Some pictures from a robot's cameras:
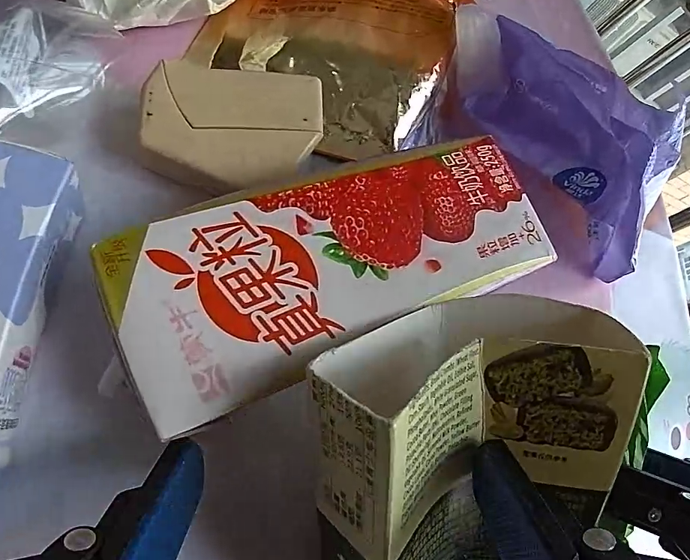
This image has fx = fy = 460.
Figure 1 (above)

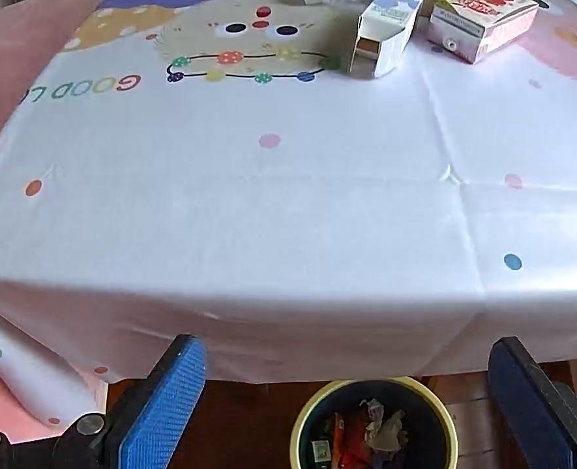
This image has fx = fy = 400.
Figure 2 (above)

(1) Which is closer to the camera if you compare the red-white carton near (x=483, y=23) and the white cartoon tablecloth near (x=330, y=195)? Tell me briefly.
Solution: The white cartoon tablecloth is nearer.
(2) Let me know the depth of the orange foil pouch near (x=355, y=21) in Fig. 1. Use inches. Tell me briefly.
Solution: About 5.7 in.
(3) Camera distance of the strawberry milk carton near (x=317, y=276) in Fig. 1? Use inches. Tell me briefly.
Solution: The camera is 3.6 in from the strawberry milk carton near (x=317, y=276) in Fig. 1.
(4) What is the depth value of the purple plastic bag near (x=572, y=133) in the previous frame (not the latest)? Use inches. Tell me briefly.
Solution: That's 5.8 in.
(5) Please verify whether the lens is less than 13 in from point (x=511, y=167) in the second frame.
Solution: yes
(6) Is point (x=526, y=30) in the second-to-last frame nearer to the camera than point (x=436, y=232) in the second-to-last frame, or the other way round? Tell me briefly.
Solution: That would be point (x=436, y=232) in the second-to-last frame.
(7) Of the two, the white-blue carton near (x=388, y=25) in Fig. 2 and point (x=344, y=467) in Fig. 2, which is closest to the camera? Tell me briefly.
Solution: The white-blue carton near (x=388, y=25) in Fig. 2 is in front.
